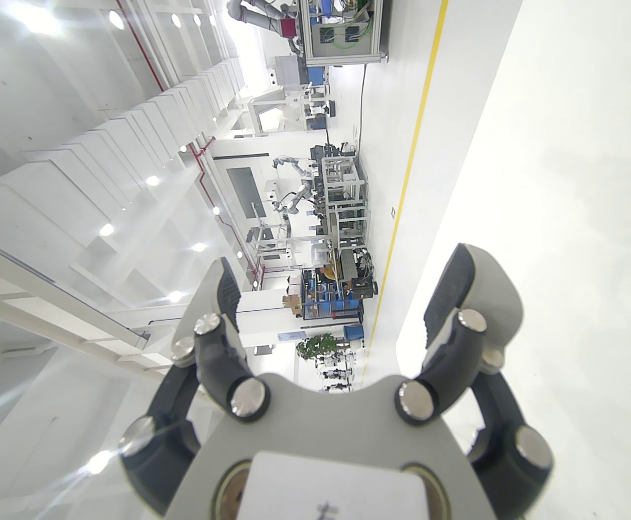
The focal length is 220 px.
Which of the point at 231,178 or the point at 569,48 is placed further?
the point at 231,178

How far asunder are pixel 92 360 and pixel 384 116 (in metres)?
6.35

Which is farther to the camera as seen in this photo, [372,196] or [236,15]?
[372,196]

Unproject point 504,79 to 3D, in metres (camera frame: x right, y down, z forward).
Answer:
(0.203, -0.196, 0.262)

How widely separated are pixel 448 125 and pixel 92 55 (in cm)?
576.1

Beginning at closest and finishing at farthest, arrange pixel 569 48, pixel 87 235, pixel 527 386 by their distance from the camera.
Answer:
pixel 569 48, pixel 527 386, pixel 87 235

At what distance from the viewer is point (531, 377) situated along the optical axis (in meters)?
0.26

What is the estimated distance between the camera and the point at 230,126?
21.264ft

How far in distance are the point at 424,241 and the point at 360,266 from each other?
2770 mm

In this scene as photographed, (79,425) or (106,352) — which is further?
(106,352)

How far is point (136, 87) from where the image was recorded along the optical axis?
4.39 meters

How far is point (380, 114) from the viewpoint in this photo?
295.3 centimetres

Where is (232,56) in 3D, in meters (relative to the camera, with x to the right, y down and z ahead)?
(-2.778, -5.110, 6.010)

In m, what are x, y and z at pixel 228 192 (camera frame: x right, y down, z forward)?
(-3.345, -1.605, 6.938)

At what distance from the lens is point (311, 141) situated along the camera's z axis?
6.33 m

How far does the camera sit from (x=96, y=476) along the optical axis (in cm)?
354.9

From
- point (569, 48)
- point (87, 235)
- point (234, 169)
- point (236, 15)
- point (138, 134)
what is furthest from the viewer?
point (234, 169)

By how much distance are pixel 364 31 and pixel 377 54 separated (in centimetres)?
24.6

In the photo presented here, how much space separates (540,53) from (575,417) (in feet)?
1.17

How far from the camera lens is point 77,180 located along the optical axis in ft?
10.36

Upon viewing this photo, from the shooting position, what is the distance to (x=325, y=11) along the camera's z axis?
7.732ft

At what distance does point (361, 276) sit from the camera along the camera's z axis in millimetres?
4594
